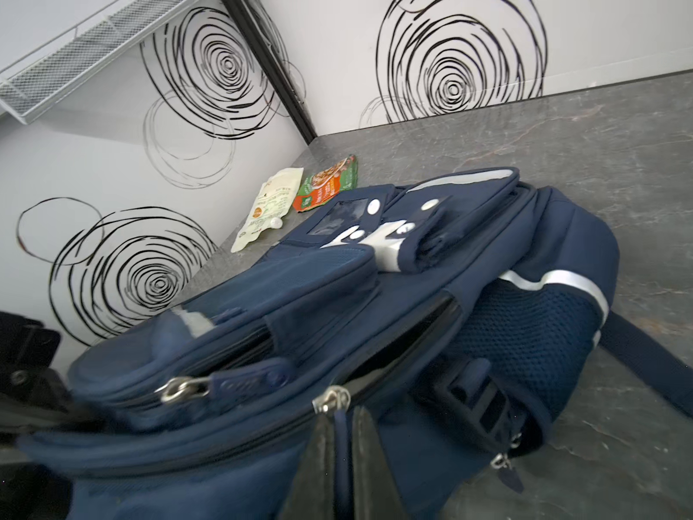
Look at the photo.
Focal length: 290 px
- Distance from camera to the surface at x=123, y=235 minus distance to the surface at x=370, y=485: what is it (mm)? A rough figure will do. Format: JSON
- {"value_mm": 537}
- Guess how far the surface at x=525, y=134 is from the lens. Measure in mm. A rough figure will do. Format: JSON
- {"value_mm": 404}
- What's the spatial distance between the surface at x=525, y=134 and the surface at x=370, y=485 (mm)? A rough figure will do. Format: JSON
- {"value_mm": 469}
- What is the distance between the camera and the surface at x=590, y=181 (mm)? A rough figure will do. Format: JSON
- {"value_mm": 310}
- What is the range offset of the surface at x=538, y=63 behind the surface at x=390, y=265 (mm)? A rough figure will do. Format: JSON
- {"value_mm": 272}
- I'd like to know the distance between the surface at x=123, y=235 and the surface at x=590, y=181. Measure in mm. A rough figure will do. Format: JSON
- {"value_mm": 781}
- Please tell me the depth of the surface at x=3, y=34 as seen from the camera. Measure in mm. A rough figure will do. Format: JSON
- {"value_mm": 444}
